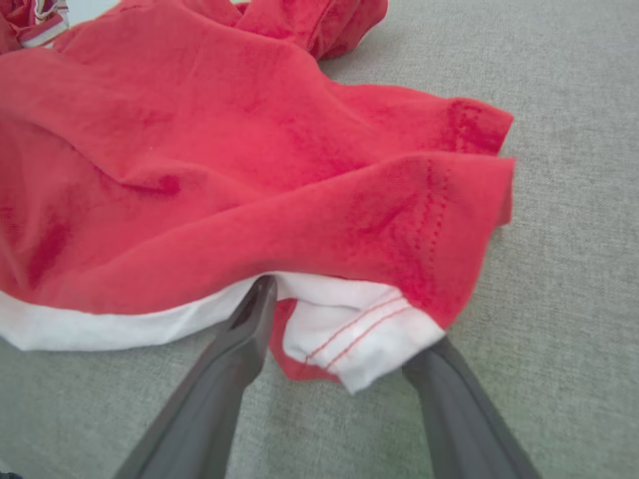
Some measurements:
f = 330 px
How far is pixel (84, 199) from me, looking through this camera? The depth is 14.9 centimeters.
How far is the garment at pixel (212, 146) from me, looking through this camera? The depth is 14.4 centimeters.
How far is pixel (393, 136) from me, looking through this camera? The depth is 12.1 centimeters.
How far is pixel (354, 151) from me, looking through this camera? The depth is 12.0 centimeters.
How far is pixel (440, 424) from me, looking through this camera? The depth is 6.7 centimeters.
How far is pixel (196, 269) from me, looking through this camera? The depth is 10.5 centimeters.
